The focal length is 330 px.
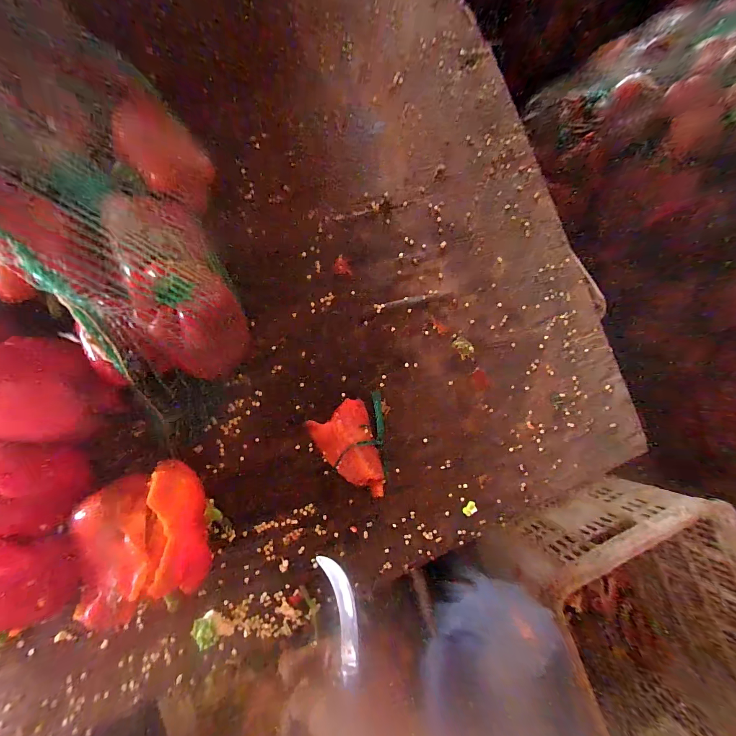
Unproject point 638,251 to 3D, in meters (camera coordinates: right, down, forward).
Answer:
(0.434, -0.188, 0.523)

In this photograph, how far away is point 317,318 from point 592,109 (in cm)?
59.0

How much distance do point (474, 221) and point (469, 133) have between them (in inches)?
4.81

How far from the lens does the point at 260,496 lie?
0.367 metres

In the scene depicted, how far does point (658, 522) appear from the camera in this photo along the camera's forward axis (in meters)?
0.560

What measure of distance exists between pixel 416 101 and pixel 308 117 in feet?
0.475

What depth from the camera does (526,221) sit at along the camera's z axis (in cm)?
43.7

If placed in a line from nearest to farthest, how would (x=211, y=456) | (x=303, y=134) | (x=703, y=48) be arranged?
(x=211, y=456), (x=303, y=134), (x=703, y=48)

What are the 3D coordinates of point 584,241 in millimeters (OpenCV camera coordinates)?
(415, -243, 625)

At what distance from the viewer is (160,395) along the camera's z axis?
32.5cm

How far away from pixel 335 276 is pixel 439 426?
0.221m

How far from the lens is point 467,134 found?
43.3 cm

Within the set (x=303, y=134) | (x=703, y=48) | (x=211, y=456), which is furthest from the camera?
(x=703, y=48)

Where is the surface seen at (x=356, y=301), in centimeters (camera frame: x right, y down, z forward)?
(-1.4, -8.0, 39.2)

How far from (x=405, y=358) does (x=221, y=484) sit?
0.828 feet

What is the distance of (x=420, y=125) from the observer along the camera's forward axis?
426mm

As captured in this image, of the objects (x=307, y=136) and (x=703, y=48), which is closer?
(x=307, y=136)

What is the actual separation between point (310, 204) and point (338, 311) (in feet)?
0.441

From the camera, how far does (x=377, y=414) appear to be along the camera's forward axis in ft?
1.245

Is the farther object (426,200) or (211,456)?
(426,200)

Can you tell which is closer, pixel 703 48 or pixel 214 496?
pixel 214 496

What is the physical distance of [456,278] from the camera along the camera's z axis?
41.3 centimetres

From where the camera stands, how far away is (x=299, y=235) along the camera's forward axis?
387 mm
